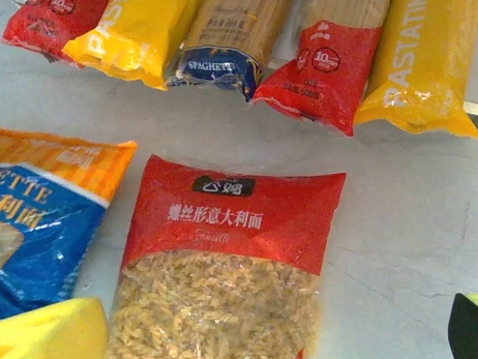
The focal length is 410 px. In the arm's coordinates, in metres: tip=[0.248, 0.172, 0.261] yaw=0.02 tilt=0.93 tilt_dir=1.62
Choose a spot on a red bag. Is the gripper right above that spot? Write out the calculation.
Red bag: pixel (230, 267)
Where the gripper would land: (290, 351)
Offset right in the image: about -0.044 m
Offset up in the image: about 0.057 m
Image right, in the arm's axes = (cos(yaw), sin(yaw)) = (cos(0.02), sin(0.02)) = (1.000, 0.020)
Image up, in the arm's axes = (-sin(yaw), cos(yaw)) = (-0.020, 1.000)
Move = offset right * image right + offset up * image up = -0.044 * (1.000, 0.020) + 0.057 * (-0.020, 1.000) = (-0.045, 0.056) m
Goal = tip + move = (0.248, 0.172) + (-0.045, 0.056) = (0.203, 0.228) m
Length of the move = sqrt((-0.045)^2 + 0.056^2) = 0.072 m
Lined up (within 0.02 m)? 0.072 >= 0.02, so no
